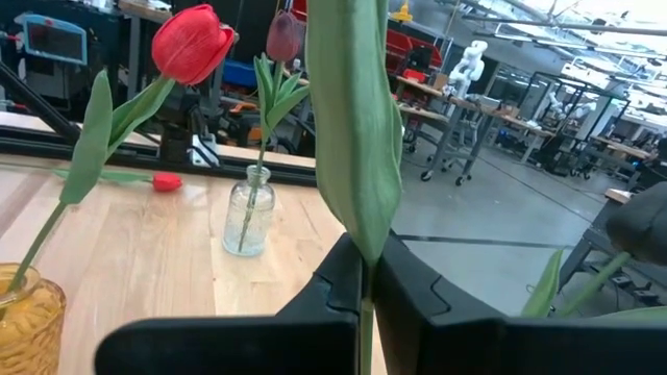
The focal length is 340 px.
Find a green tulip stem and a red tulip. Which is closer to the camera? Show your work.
Green tulip stem: pixel (58, 209), depth ~ 22.2 cm
Red tulip: pixel (193, 42), depth ~ 18.5 cm
Comparison: 18.5 < 22.2
Closer to the camera: red tulip
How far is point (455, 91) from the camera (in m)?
3.458
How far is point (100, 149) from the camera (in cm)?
19.5
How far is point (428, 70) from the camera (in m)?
4.527
